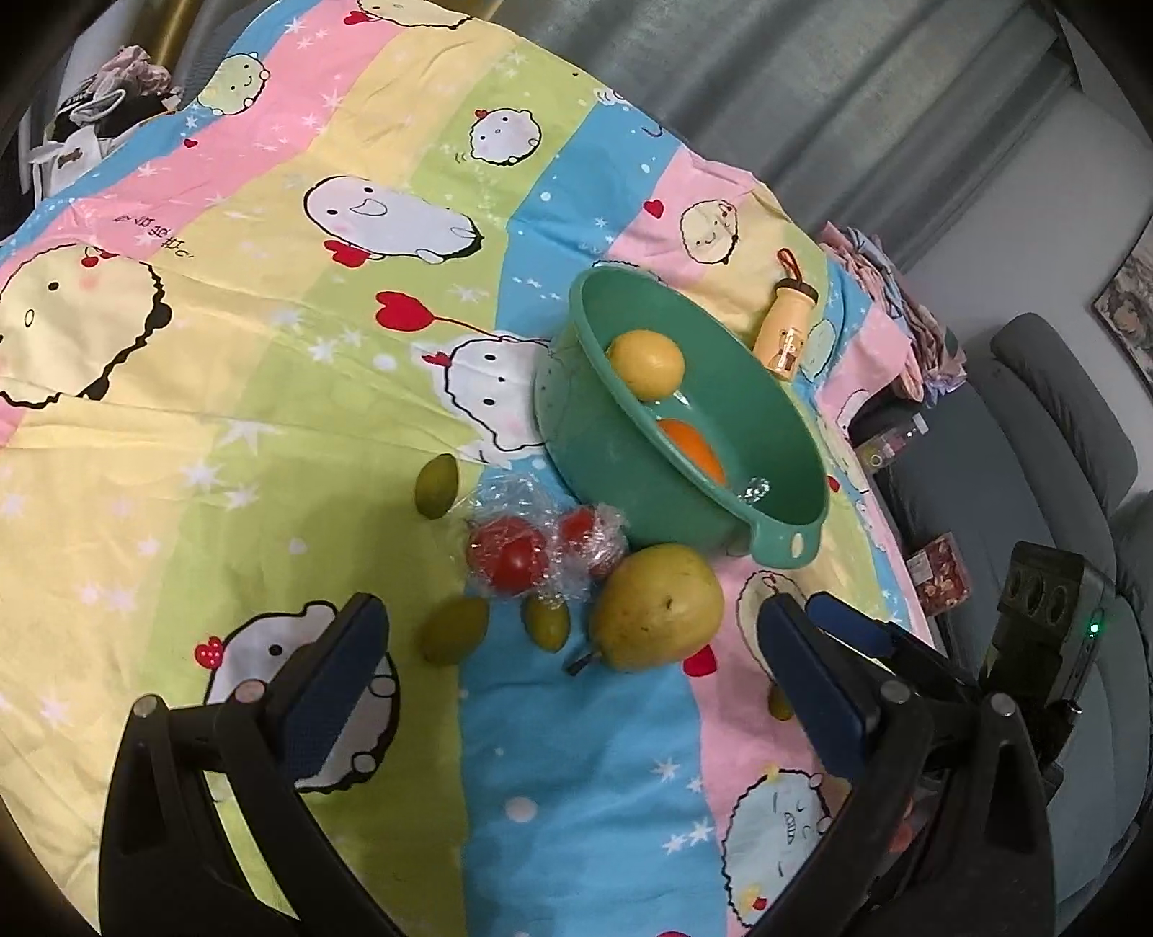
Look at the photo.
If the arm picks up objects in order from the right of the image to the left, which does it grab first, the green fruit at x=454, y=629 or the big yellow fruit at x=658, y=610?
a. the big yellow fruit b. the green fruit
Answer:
a. the big yellow fruit
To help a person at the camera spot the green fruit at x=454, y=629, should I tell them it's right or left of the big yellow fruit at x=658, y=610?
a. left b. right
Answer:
a. left
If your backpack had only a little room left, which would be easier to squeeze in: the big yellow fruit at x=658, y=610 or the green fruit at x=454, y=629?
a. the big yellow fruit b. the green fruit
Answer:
b. the green fruit
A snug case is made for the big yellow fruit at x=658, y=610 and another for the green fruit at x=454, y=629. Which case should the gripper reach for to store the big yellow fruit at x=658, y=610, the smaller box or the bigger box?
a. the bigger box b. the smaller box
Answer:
a. the bigger box
